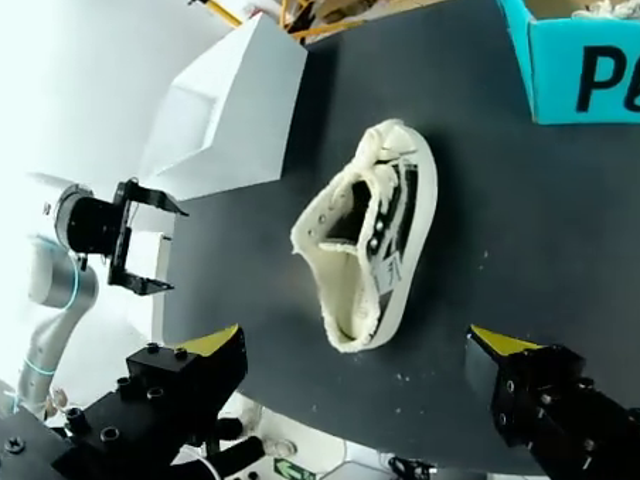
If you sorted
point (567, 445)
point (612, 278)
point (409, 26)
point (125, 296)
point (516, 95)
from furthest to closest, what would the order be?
point (125, 296) > point (409, 26) > point (516, 95) > point (612, 278) > point (567, 445)

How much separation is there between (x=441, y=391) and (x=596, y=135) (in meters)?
0.332

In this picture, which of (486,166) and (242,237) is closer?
(486,166)

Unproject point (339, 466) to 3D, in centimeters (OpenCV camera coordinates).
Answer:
(4.2, 88.8, 92.7)

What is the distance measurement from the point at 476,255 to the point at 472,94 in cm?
20.4

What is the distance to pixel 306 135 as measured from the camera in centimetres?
47.1

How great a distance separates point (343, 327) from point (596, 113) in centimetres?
37.0

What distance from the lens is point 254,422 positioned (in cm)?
145.8

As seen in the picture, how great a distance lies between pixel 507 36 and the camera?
0.919 feet

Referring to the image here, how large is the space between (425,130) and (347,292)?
21.9cm

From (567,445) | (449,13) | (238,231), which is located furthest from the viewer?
(238,231)

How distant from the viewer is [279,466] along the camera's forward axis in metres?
1.314

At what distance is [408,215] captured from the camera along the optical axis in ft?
0.962

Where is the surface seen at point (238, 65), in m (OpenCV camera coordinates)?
(-0.136, -0.268, 0.401)

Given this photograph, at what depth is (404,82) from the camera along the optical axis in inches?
14.70

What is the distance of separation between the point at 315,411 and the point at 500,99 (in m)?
0.469

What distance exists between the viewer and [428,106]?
0.344 metres

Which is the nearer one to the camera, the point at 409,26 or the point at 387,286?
the point at 387,286

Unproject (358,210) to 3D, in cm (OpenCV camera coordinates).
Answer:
(4.1, -3.2, 31.8)

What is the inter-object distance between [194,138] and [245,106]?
367 millimetres

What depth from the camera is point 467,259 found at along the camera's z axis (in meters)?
0.284

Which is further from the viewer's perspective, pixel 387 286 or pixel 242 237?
pixel 242 237

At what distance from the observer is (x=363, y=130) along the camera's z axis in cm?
40.1
